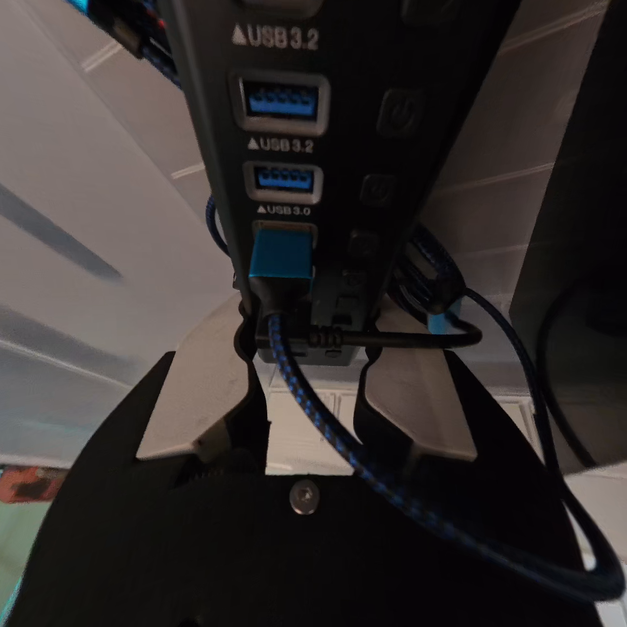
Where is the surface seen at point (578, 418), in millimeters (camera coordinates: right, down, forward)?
(90, 36, 89)

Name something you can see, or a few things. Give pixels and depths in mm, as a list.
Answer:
- blue plug [281,254]: 65 mm
- long black USB hub [298,169]: 55 mm

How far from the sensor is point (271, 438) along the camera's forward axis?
12.28 inches

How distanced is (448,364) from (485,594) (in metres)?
0.055

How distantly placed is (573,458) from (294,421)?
0.855ft

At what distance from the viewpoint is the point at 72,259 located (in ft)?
0.551

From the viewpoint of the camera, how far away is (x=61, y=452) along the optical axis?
390mm

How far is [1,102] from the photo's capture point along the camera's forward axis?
0.092 metres

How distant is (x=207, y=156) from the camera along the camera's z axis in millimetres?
55

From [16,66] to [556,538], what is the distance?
183 mm

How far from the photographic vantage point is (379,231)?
6.6cm

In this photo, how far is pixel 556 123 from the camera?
73mm

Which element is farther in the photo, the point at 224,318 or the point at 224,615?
the point at 224,318

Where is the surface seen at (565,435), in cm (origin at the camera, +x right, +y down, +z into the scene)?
(9.2, 4.4, 9.6)

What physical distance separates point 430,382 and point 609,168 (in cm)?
7.4

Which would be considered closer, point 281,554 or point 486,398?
point 281,554

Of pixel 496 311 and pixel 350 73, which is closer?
pixel 350 73

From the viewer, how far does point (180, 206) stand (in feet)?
0.389
